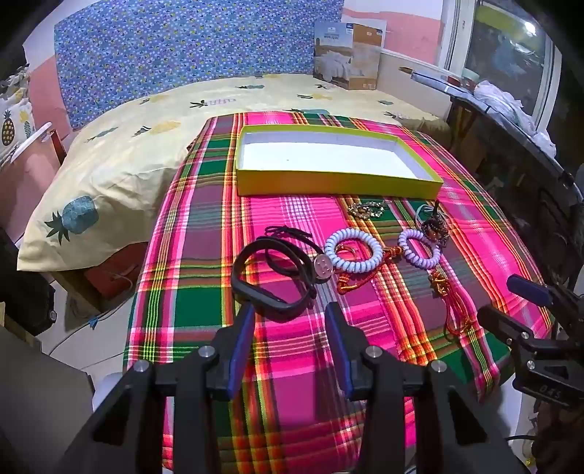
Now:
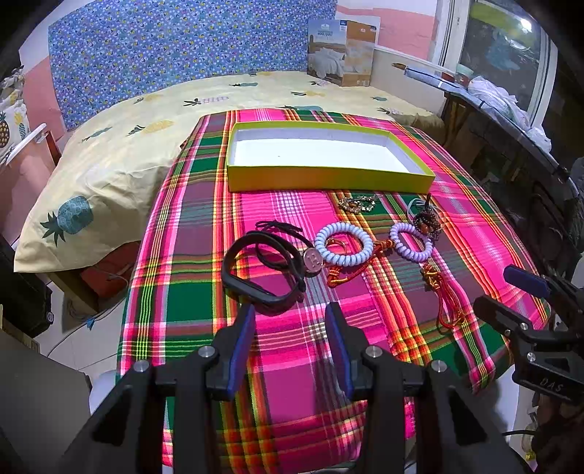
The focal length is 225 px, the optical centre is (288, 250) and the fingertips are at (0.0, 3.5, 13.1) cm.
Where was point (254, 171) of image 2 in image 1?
[264, 175]
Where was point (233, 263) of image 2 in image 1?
[242, 268]
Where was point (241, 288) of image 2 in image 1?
[251, 294]
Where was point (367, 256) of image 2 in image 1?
[376, 262]
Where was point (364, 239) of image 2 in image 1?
[373, 245]
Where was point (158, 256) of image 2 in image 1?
[165, 260]
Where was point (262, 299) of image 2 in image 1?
[273, 305]
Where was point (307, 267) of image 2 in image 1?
[317, 274]
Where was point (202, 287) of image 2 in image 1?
[211, 292]
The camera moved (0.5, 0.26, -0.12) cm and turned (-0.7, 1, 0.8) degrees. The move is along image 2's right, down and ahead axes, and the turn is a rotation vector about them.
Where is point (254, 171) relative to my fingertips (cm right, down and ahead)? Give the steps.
In image 1: (264, 175)
Lens distortion: small
Without the rotation = (264, 175) rotated by (0.7, -1, -0.8) degrees = (259, 172)
Shift in x = 259 − 254 = 5 px, too small to triangulate
Depth ≈ 22.4 cm
Right of the camera ≈ -3.6 cm
Down from the camera ≈ -8.3 cm
From the fingertips = (right, down, depth) − fingertips = (-3.6, -8.3, 22.4) − (0.0, 3.5, 13.1) = (-3.6, -11.8, 9.3) cm
Would closing now pinch that exact spot? no
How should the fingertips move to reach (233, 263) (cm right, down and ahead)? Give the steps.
In image 1: (242, 268)
Lens distortion: small
Without the rotation = (242, 268) rotated by (0.7, -1, -0.8) degrees = (238, 266)
Shift in x = 238 − 233 = 5 px, too small to triangulate
Depth ≈ 18.1 cm
Right of the camera ≈ -4.6 cm
Down from the camera ≈ 1.1 cm
From the fingertips = (right, down, depth) − fingertips = (-4.6, 1.1, 18.1) − (0.0, 3.5, 13.1) = (-4.6, -2.4, 5.0) cm
Would closing now pinch that exact spot? no
